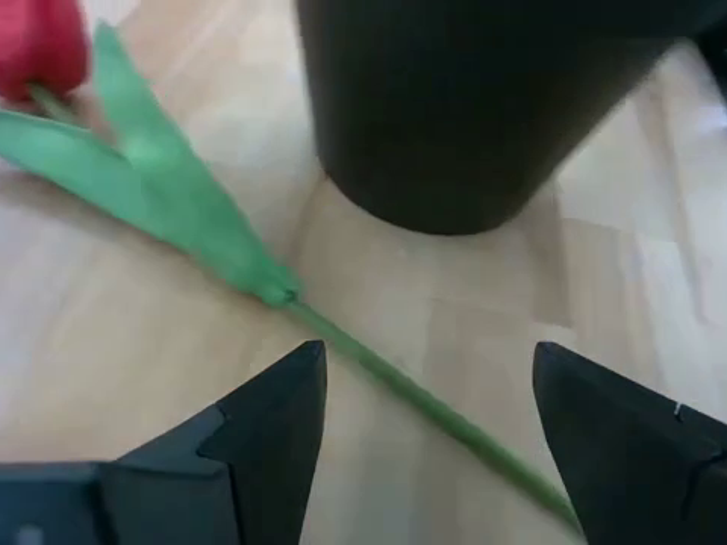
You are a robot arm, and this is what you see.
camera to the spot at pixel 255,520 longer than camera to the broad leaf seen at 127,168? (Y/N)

N

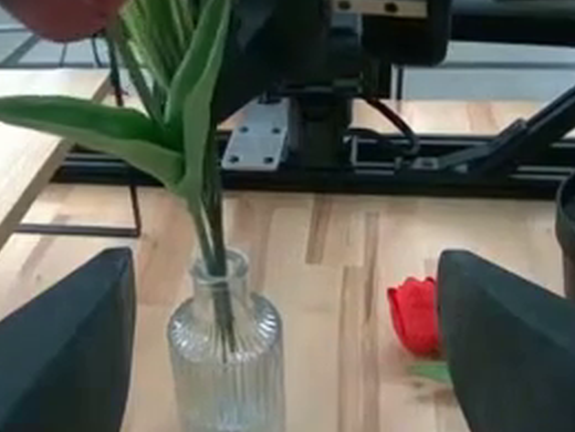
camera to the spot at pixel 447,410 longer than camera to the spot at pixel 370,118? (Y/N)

N

